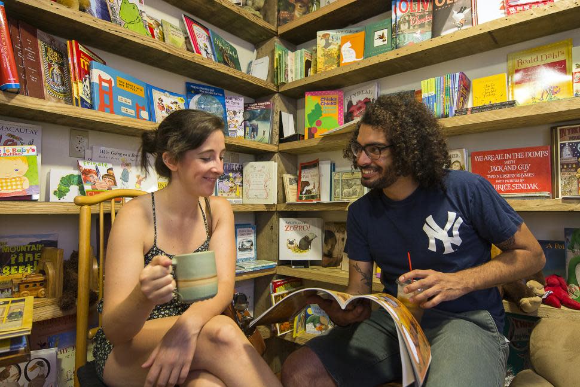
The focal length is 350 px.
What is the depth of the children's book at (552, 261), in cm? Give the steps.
Opposite edges: (547, 240), (547, 276)
Physical size ≈ 16.5 cm
Apparent size = 276 − 240 = 36 px
Distance from the camera = focal length × physical size ÷ apparent size = 350 × 16.5 ÷ 36 = 160.4 cm
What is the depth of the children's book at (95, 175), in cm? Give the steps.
Opposite edges: (80, 159), (90, 195)
Physical size ≈ 18.6 cm
Apparent size = √((90 − 80)² + (195 − 159)²) = 37 px
Distance from the camera = focal length × physical size ÷ apparent size = 350 × 18.6 ÷ 37 = 175.9 cm
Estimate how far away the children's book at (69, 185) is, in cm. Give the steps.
Opposite edges: (48, 185), (83, 185)
Physical size ≈ 16.6 cm
Apparent size = 83 − 48 = 35 px
Distance from the camera = focal length × physical size ÷ apparent size = 350 × 16.6 ÷ 35 = 166.0 cm
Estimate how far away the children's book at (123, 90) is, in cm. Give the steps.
Opposite edges: (90, 91), (147, 91)
Physical size ≈ 28.7 cm
Apparent size = 147 − 90 = 57 px
Distance from the camera = focal length × physical size ÷ apparent size = 350 × 28.7 ÷ 57 = 176.2 cm
